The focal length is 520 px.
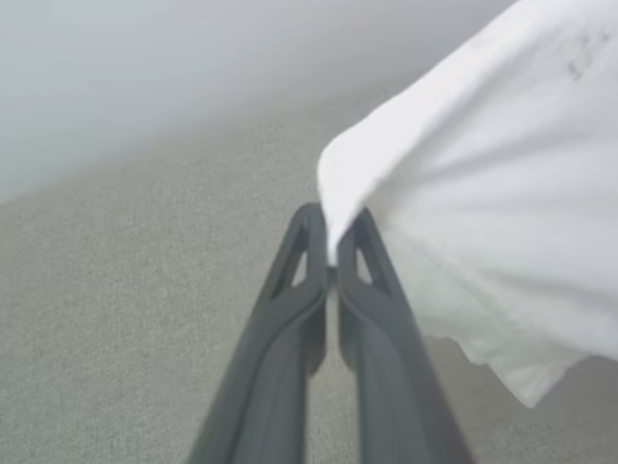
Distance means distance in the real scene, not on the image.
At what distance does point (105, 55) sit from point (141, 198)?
0.668ft

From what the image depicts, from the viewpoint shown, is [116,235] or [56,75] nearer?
[116,235]

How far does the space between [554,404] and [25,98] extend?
0.573m

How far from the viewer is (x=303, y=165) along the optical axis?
0.425m

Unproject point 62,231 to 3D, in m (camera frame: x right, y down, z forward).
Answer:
(-0.202, -0.001, 0.441)

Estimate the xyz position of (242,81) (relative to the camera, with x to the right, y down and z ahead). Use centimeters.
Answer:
(-7.9, -17.8, 60.4)

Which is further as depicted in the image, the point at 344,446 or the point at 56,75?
the point at 56,75

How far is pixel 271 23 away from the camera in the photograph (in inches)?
21.95

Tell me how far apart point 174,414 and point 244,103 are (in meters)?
0.408

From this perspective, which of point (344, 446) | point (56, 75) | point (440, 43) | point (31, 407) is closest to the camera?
point (344, 446)

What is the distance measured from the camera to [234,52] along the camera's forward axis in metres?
0.573

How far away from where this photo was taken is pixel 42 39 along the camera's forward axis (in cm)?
52.0

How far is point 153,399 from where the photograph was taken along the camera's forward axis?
0.323 meters

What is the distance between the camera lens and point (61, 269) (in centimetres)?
41.0

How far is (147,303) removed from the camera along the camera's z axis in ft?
1.207

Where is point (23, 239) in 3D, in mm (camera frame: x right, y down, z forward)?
(-238, 6, 449)

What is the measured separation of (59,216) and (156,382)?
202 mm

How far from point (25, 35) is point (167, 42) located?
0.136 m

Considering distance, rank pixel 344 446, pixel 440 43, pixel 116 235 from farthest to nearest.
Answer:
pixel 440 43 → pixel 116 235 → pixel 344 446

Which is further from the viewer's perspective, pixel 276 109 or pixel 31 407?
pixel 276 109

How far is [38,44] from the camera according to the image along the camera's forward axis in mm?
523

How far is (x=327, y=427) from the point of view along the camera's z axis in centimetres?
28.9

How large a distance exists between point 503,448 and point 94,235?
1.093 feet
